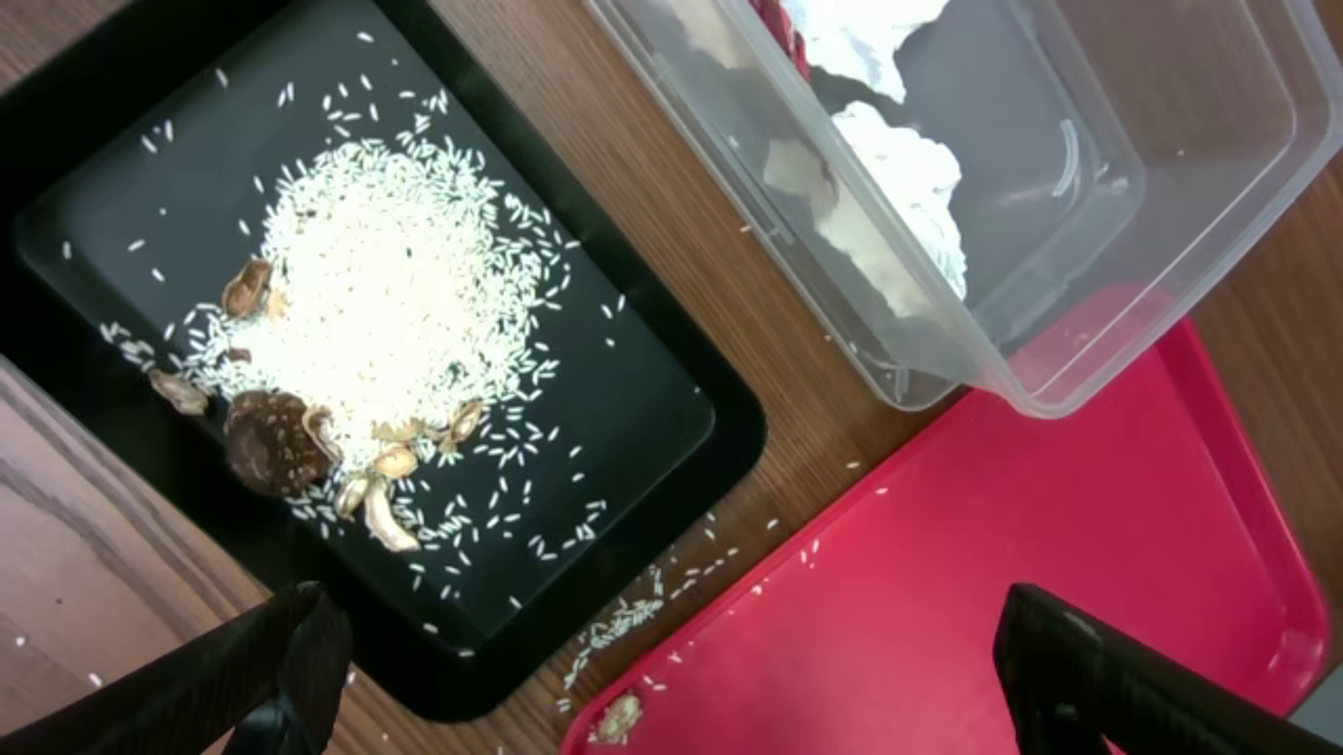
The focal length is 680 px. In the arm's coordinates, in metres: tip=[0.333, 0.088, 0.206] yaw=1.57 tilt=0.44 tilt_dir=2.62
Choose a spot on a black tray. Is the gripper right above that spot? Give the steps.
Black tray: pixel (645, 401)
Going straight down, the gripper lands at: (557, 416)
Error right in the picture ≈ 0.040 m
Error up in the picture ≈ 0.006 m
Picture right, in the arm's axes = (cos(yaw), sin(yaw)) = (cos(1.57), sin(1.57)) = (0.001, 1.000)
Picture up, in the arm's axes = (-sin(yaw), cos(yaw)) = (-1.000, 0.001)
Move = error right × picture right + error up × picture up = 0.040 × (0.001, 1.000) + 0.006 × (-1.000, 0.001) = (-0.006, 0.040) m
Goal = tip + move = (0.333, 0.088) + (-0.006, 0.040) = (0.327, 0.128) m
Distance to move = √((-0.006)² + 0.040²) = 0.040 m
Lined up (within 0.02 m)? 0.040 ≥ 0.02, so no
